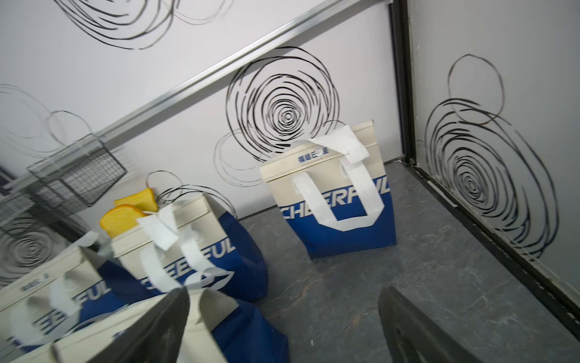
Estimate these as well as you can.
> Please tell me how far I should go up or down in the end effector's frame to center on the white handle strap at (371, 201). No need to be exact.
Down 6 cm.
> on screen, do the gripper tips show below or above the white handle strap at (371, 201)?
Below.
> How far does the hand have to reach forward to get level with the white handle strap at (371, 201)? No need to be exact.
18 cm.
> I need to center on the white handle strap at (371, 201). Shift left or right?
Right.
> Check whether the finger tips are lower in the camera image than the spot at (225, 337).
No.
